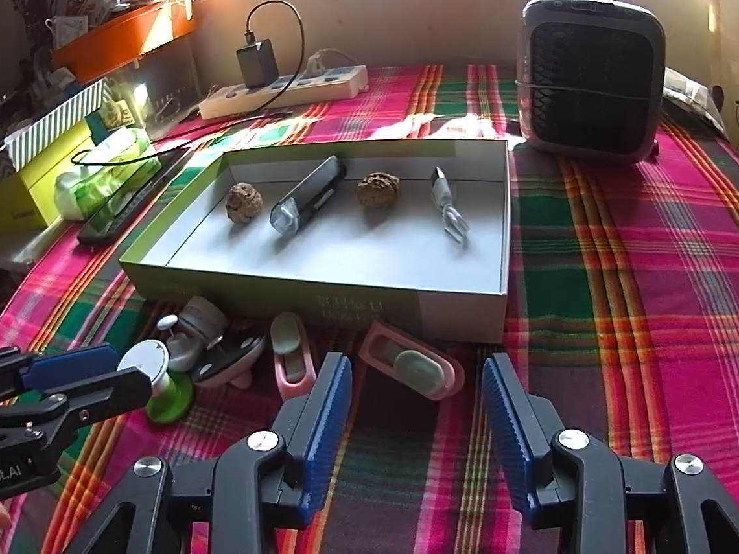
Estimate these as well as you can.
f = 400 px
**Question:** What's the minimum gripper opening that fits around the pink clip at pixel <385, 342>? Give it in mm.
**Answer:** Around 19 mm across.

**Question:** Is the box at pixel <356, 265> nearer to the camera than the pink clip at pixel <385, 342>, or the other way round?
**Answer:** The nearer one is the pink clip.

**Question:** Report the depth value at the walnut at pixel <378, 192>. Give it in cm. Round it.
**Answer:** It's about 26 cm away.

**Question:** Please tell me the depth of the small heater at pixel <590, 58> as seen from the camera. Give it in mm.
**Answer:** It's roughly 242 mm from the lens.

